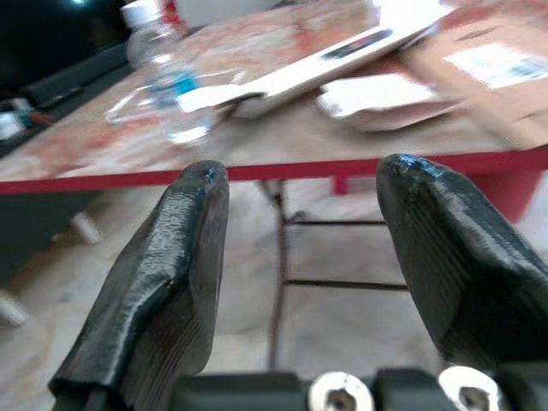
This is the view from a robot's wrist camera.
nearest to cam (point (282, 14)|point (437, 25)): Point (437, 25).
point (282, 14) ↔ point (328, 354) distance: 885 mm.
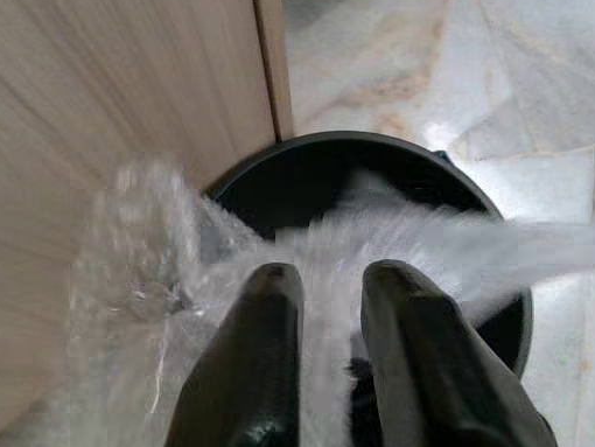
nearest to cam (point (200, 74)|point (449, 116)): Point (200, 74).
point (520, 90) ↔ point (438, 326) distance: 792 mm.
